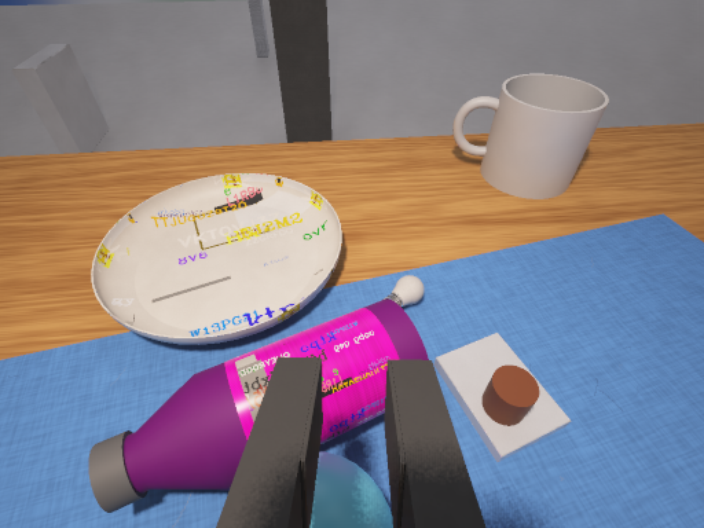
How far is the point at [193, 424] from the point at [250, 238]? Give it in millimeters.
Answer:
184
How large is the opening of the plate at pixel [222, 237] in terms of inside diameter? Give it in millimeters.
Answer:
179
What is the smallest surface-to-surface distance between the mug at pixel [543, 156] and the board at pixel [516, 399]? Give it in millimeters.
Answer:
178
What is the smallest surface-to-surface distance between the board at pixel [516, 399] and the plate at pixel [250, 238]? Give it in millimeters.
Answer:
87
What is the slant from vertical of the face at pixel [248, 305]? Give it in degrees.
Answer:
90
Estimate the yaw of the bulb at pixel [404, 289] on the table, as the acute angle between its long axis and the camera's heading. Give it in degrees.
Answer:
48
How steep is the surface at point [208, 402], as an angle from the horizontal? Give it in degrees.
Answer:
3
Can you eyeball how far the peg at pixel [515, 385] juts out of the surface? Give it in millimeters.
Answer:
23
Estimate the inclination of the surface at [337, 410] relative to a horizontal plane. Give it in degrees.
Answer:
60
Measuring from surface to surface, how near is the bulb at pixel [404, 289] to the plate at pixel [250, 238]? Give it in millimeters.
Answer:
39
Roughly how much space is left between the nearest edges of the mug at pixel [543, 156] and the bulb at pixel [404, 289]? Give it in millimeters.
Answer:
165
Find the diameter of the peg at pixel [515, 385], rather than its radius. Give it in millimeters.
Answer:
23
